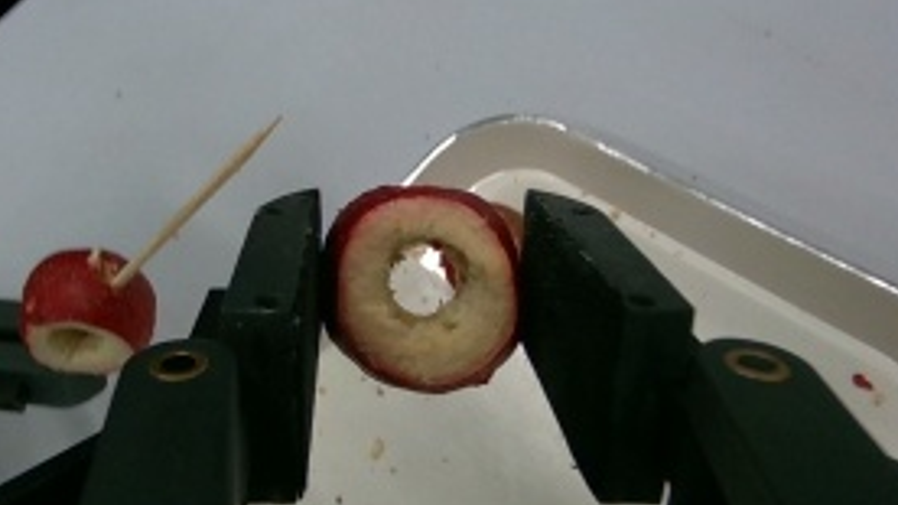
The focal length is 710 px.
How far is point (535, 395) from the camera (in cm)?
18.4
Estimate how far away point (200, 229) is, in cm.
27.1
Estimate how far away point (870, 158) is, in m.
0.182
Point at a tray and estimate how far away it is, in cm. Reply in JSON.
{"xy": [450, 503], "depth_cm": 17.9}
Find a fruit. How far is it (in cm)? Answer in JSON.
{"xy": [421, 249], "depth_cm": 8.1}
